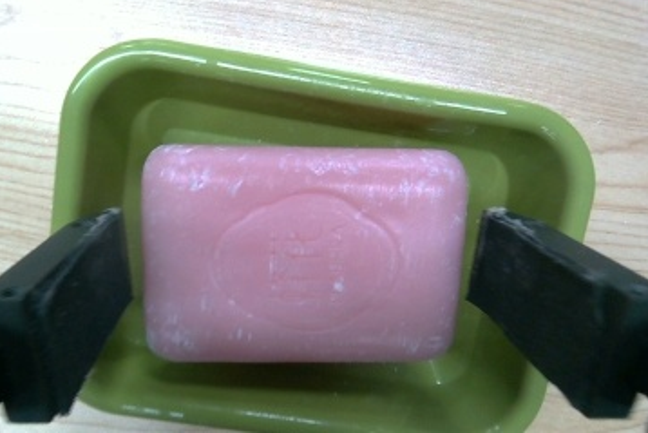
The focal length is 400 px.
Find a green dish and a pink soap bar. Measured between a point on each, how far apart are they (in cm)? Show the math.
Green dish: at (330, 80), depth ≈ 8.7 cm
Pink soap bar: at (303, 252), depth ≈ 7.3 cm
Difference across the image ≈ 3.7 cm
Depth difference = 8.7 − 7.3 = 1.4 cm
Straight-line distance = √(difference across the image² + depth difference²) = √(3.7² + 1.4²) = 4.0 cm
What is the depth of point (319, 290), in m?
0.07
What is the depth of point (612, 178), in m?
0.13
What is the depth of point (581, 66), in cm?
12.9
